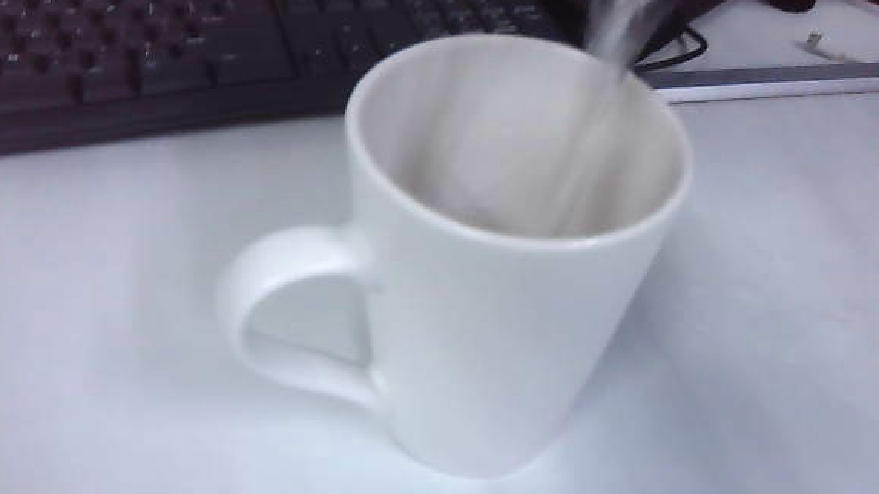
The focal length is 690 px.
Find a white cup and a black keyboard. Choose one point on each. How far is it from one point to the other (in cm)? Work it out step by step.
White cup: pixel (491, 322), depth ~ 16.8 cm
Black keyboard: pixel (102, 54), depth ~ 33.0 cm
Offset in the image plane ~ 22.5 cm
Depth offset = 33.0 - 16.8 = 16.2 cm
Straight-line distance = sqrt(offset in the image plane**2 + depth offset**2) = sqrt(22.5**2 + 16.2**2) = 27.7 cm
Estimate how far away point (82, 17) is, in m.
0.347
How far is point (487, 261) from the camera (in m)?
0.150
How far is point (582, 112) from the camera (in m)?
0.200
